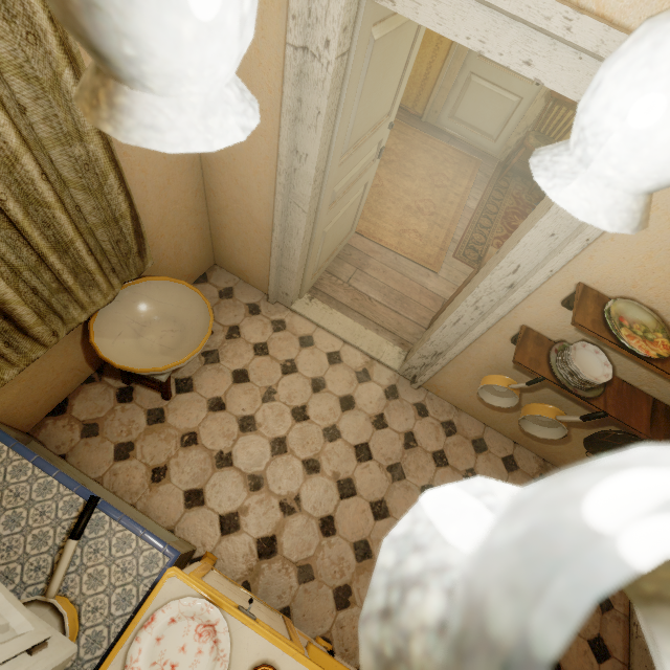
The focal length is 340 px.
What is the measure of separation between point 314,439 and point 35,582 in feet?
5.22

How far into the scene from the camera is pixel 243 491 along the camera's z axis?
2232 millimetres

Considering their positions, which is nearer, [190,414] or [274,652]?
[274,652]

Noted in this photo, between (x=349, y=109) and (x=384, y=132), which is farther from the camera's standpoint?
(x=384, y=132)

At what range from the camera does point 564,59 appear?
1.09m

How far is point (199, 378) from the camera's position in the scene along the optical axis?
2539 mm

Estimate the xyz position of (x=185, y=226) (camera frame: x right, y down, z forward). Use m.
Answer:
(-1.09, -0.79, 2.45)

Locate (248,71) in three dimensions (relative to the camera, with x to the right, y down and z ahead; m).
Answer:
(-0.42, -1.29, 1.64)

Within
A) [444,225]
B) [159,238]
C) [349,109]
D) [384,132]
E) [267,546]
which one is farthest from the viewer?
[444,225]

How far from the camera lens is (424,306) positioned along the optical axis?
3.38 metres

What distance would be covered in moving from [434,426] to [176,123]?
2.77 metres

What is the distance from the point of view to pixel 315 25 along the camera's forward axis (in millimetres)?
1357

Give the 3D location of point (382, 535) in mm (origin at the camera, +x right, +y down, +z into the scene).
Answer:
(324, 1364, 2279)

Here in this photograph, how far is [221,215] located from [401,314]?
71.5 inches

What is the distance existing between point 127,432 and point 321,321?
5.47ft

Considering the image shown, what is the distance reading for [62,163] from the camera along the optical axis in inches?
55.3

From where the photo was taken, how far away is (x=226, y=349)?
2.70 m

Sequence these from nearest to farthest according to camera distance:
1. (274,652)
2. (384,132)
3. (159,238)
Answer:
(274,652) < (159,238) < (384,132)

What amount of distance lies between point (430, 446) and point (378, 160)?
2.43 m

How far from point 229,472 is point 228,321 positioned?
1.20 m

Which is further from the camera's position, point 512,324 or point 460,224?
point 460,224

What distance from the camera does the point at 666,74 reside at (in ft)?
1.18

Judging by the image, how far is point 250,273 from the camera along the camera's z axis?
9.60 ft
